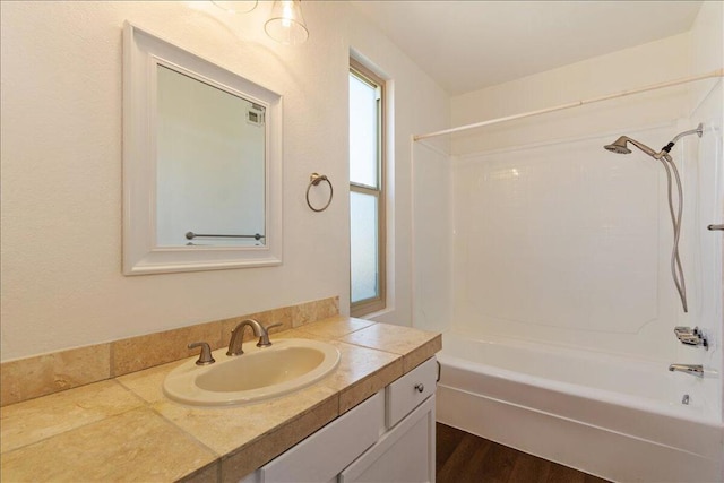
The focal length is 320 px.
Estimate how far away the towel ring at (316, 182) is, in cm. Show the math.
Edge pixels: (317, 173), (317, 212)
Real size ≈ 19.1 cm
Size in pixels = 212 − 173 = 39 px
Distance from the camera = focal length × real size ÷ size in pixels = 320 × 19.1 ÷ 39 = 156.7 cm
